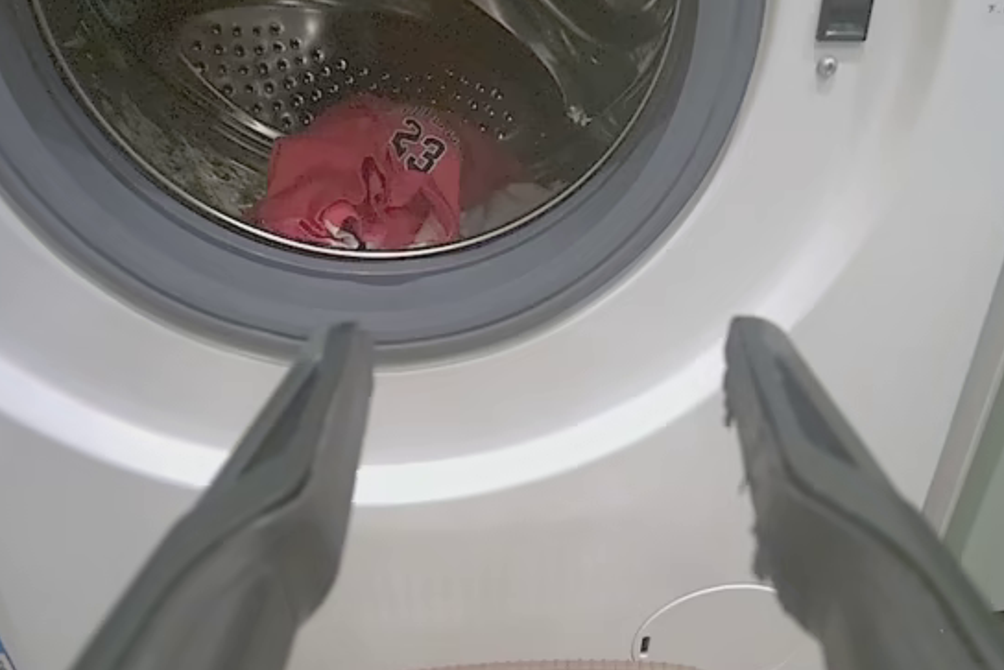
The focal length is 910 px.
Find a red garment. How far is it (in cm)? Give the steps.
Position in the image: (377, 174)
Opposite edges: (274, 154), (475, 202)
Size in the image = sqrt((475 - 274)^2 + (202 - 154)^2) = 207 px
True size ≈ 12.7 cm
Depth = focal length * true size / size in the image = 910 * 12.7 / 207 = 55.8 cm
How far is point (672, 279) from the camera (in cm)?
43.7
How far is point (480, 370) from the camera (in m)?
0.455
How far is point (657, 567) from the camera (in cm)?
51.9
